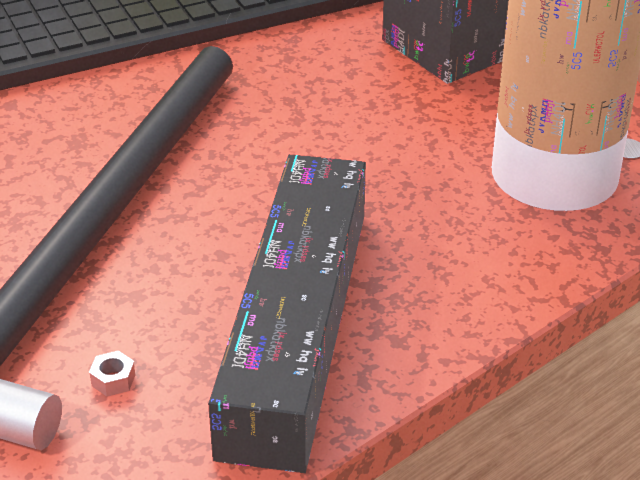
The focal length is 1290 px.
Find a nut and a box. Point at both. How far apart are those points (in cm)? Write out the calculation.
Nut: pixel (111, 366), depth ≈ 64.5 cm
Box: pixel (289, 318), depth ≈ 62.0 cm
Gap across the image ≈ 9.3 cm
Depth gap = 64.5 − 62.0 = 2.5 cm
Distance = √(gap across the image² + depth gap²) = √(9.3² + 2.5²) = 9.6 cm
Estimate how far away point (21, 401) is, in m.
0.596
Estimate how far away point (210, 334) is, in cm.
67.0
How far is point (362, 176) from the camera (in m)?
0.711
